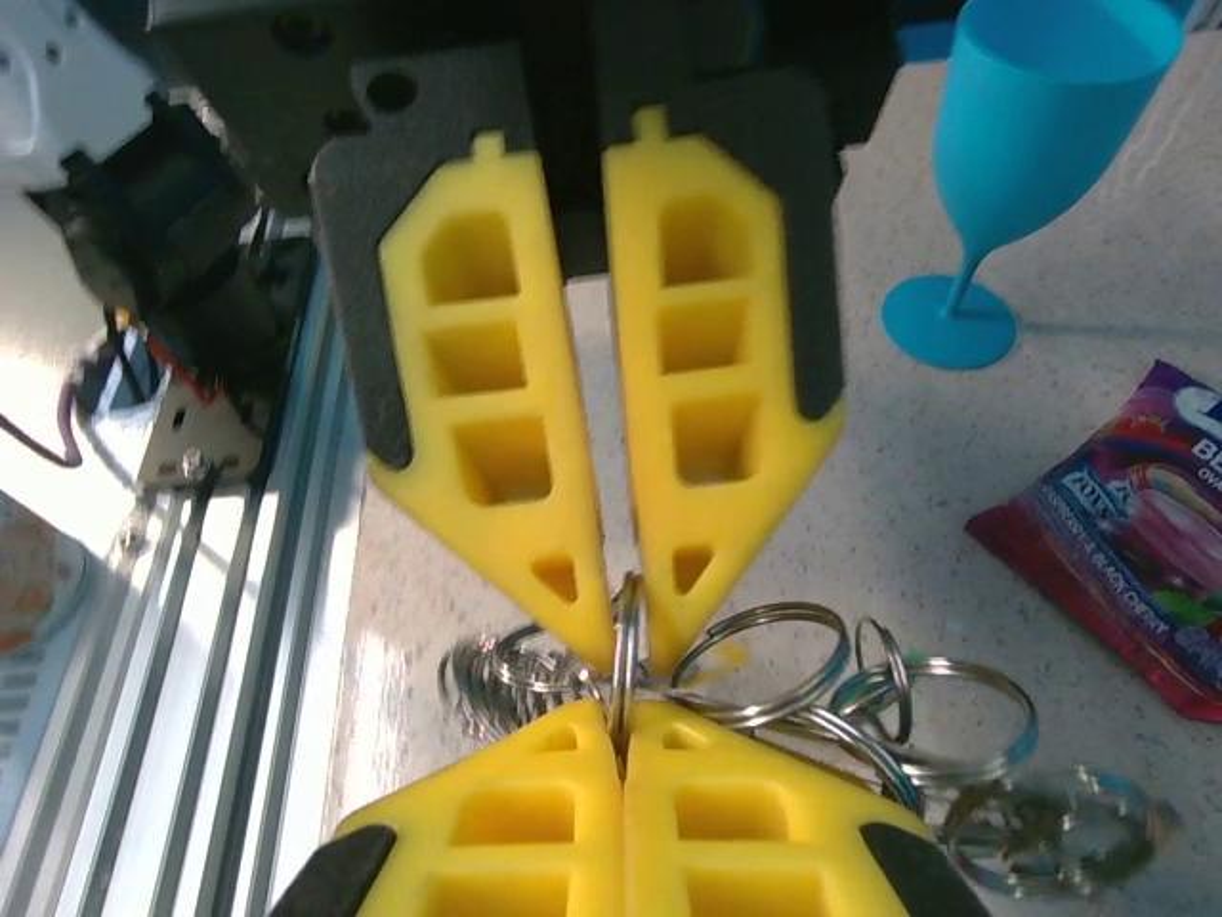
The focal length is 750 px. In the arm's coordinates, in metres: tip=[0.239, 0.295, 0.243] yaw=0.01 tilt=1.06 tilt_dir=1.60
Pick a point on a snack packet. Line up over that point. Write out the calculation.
Snack packet: at (1146, 554)
Spot straight below the gripper: (624, 744)
Error right in the image: about 0.216 m
Error up in the image: about 0.122 m
Image right, in the arm's axes = (cos(yaw), sin(yaw)) = (cos(0.01), sin(0.01)) = (1.000, 0.010)
Image up, in the arm's axes = (-sin(yaw), cos(yaw)) = (-0.010, 1.000)
Move = error right * image right + error up * image up = 0.216 * (1.000, 0.010) + 0.122 * (-0.010, 1.000) = (0.215, 0.124) m
New position = tip + move = (0.239, 0.295) + (0.215, 0.124) = (0.454, 0.419) m
Length of the move = sqrt(0.215^2 + 0.124^2) = 0.248 m
Lined up before the move (within 0.02 m)? 0.248 >= 0.02, so no
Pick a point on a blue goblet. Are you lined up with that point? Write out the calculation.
Blue goblet: at (1032, 153)
Spot straight below the gripper: (624, 744)
Error right in the image: about 0.168 m
Error up in the image: about 0.252 m
Image right, in the arm's axes = (cos(yaw), sin(yaw)) = (cos(0.01), sin(0.01)) = (1.000, 0.010)
Image up, in the arm's axes = (-sin(yaw), cos(yaw)) = (-0.010, 1.000)
Move = error right * image right + error up * image up = 0.168 * (1.000, 0.010) + 0.252 * (-0.010, 1.000) = (0.165, 0.254) m
New position = tip + move = (0.239, 0.295) + (0.165, 0.254) = (0.404, 0.549) m
Length of the move = sqrt(0.165^2 + 0.254^2) = 0.303 m
Lined up (within 0.02 m)? 0.303 >= 0.02, so no
